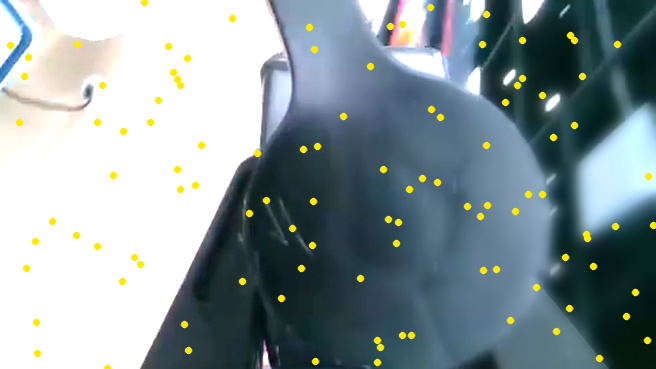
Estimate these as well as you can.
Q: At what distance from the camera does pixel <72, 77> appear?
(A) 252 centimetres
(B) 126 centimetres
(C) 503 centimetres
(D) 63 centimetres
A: D
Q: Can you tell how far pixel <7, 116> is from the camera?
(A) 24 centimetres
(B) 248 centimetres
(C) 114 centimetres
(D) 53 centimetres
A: D
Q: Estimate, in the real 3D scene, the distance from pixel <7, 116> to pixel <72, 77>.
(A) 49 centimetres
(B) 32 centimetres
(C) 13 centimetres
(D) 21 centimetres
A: C
